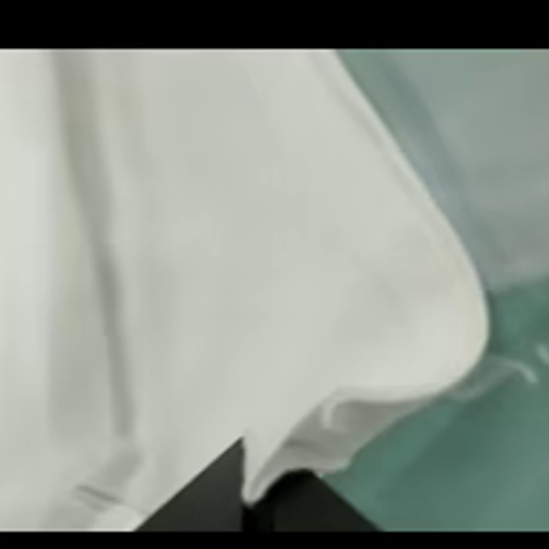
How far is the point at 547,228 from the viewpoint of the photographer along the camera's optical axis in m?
0.160

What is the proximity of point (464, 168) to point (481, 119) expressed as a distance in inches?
0.48

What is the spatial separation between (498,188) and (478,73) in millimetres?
27

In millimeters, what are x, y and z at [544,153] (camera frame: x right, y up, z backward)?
(62, 27, -157)

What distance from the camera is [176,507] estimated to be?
0.138 m

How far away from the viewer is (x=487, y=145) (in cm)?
16.4

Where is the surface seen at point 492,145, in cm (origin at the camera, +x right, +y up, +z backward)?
(5.2, 3.1, -16.3)

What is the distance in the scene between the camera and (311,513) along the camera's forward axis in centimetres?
13.7

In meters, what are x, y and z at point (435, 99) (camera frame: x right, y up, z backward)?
(0.039, 0.043, -0.168)

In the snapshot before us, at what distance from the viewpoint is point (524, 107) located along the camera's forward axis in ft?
0.514

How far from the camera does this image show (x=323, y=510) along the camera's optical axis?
0.139m

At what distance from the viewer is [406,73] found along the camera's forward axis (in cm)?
17.0

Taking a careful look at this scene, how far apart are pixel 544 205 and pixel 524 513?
8.5 centimetres

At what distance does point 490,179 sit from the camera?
16.6cm

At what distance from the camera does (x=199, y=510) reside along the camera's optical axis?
5.39 inches
